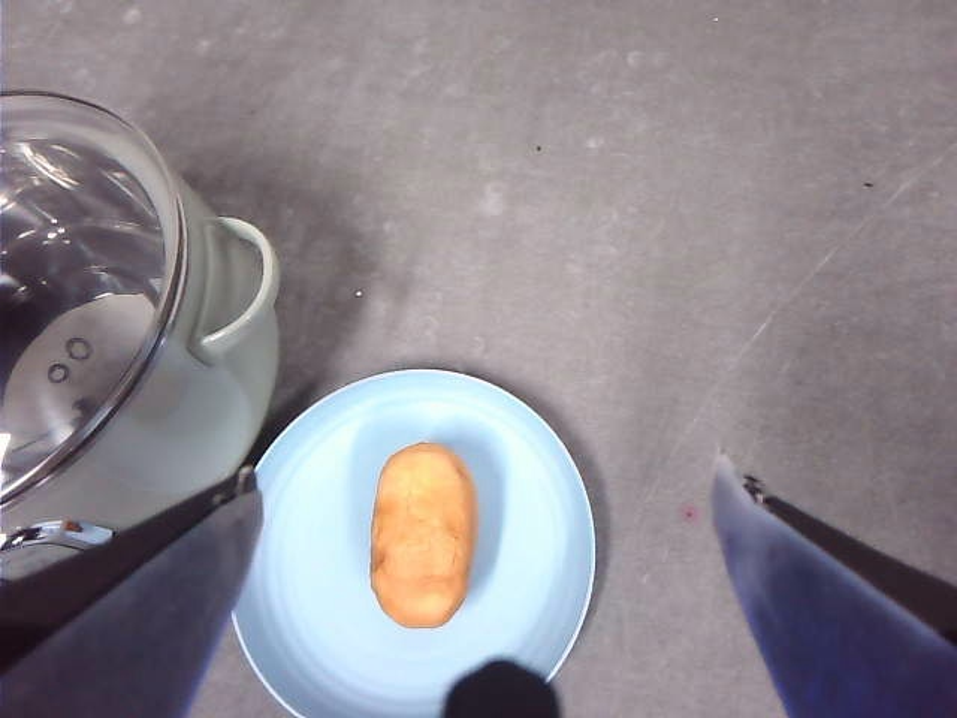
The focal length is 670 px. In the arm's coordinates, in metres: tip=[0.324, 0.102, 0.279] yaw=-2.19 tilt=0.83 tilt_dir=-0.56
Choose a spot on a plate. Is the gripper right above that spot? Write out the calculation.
Plate: at (370, 679)
Where the gripper would land: (514, 618)
Error right in the image ≈ -0.078 m
Error up in the image ≈ -0.031 m
Image right, in the arm's axes = (cos(yaw), sin(yaw)) = (cos(-2.19), sin(-2.19)) = (-0.580, -0.814)
Image up, in the arm's axes = (-sin(yaw), cos(yaw)) = (0.814, -0.580)
Move = error right × image right + error up × image up = -0.078 × (-0.580, -0.814) + (-0.031) × (0.814, -0.580) = (0.020, 0.081) m
Target = tip + move = (0.324, 0.102) + (0.020, 0.081) = (0.344, 0.183) m
Distance to move = √(0.020² + 0.081²) = 0.083 m
Lined up (within 0.02 m)? 0.083 ≥ 0.02, so no
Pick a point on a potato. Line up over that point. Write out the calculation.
Potato: at (423, 516)
Where the gripper would land: (514, 618)
Error right in the image ≈ -0.045 m
Error up in the image ≈ 0.042 m
Image right, in the arm's axes = (cos(yaw), sin(yaw)) = (cos(-2.19), sin(-2.19)) = (-0.580, -0.814)
Image up, in the arm's axes = (-sin(yaw), cos(yaw)) = (0.814, -0.580)
Move = error right × image right + error up × image up = -0.045 × (-0.580, -0.814) + 0.042 × (0.814, -0.580) = (0.060, 0.012) m
Target = tip + move = (0.324, 0.102) + (0.060, 0.012) = (0.384, 0.114) m
Distance to move = √(0.060² + 0.012²) = 0.061 m
Lined up already (within 0.02 m)? 0.061 ≥ 0.02, so no
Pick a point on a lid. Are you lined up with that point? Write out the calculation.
Lid: at (87, 201)
Where the gripper would land: (514, 618)
Error right in the image ≈ -0.249 m
Error up in the image ≈ 0.220 m
Image right, in the arm's axes = (cos(yaw), sin(yaw)) = (cos(-2.19), sin(-2.19)) = (-0.580, -0.814)
Image up, in the arm's axes = (-sin(yaw), cos(yaw)) = (0.814, -0.580)
Move = error right × image right + error up × image up = -0.249 × (-0.580, -0.814) + 0.220 × (0.814, -0.580) = (0.324, 0.075) m
Target = tip + move = (0.324, 0.102) + (0.324, 0.075) = (0.648, 0.177) m
Distance to move = √(0.324² + 0.075²) = 0.333 m
Lined up (within 0.02 m)? 0.333 ≥ 0.02, so no
